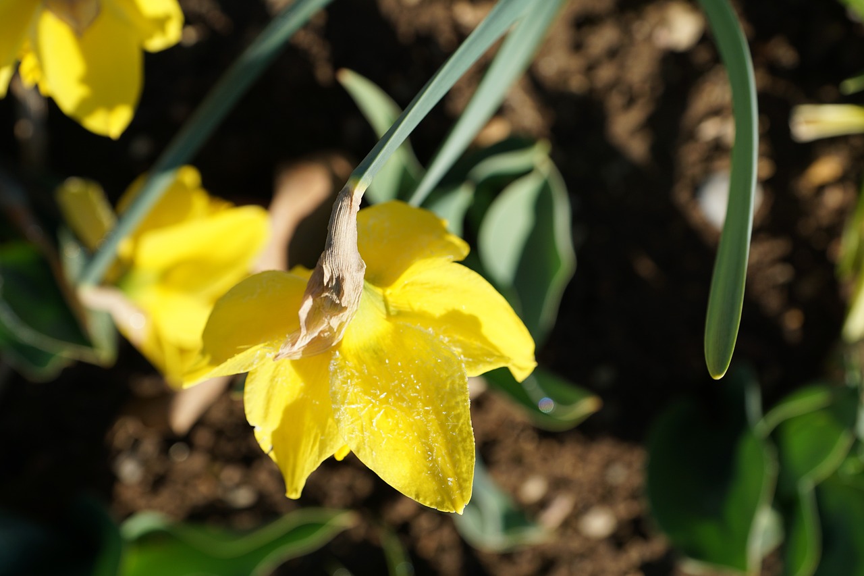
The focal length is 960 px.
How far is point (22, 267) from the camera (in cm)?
30.1
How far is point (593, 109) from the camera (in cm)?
35.0
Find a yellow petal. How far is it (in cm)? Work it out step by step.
Location: (404, 407)
Edge pixels: (361, 300), (456, 511)
Span in the image = sqrt((456 - 361)^2 + (511 - 300)^2) = 231 px
True span: about 4.1 cm
Depth = focal length * true span / span in the image = 960 * 4.1 / 231 = 17.0 cm
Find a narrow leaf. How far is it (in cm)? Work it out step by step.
Location: (530, 246)
Edge pixels: (529, 174), (537, 342)
Span in the image = sqrt((537 - 529)^2 + (342 - 174)^2) = 168 px
True span: about 5.0 cm
Depth = focal length * true span / span in the image = 960 * 5.0 / 168 = 28.6 cm
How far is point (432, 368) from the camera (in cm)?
17.3
